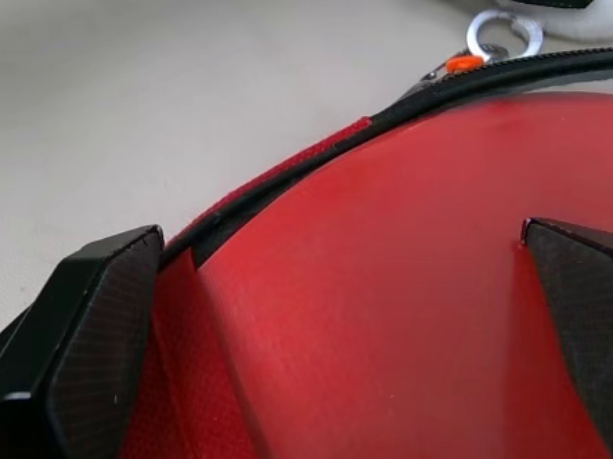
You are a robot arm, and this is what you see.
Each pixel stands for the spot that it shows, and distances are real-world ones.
Measured point to point, point (139,324) and point (494,210) are 2.7 in apart.
Point (476,310) lies at roughly 3.9 in from the camera.
The camera sees point (147,250) at a depth of 3.5 in.
Measured in 3D, the distance from point (147,250) to point (238,358) is 1.0 in.
The depth of point (238,358) is 3.8 in.
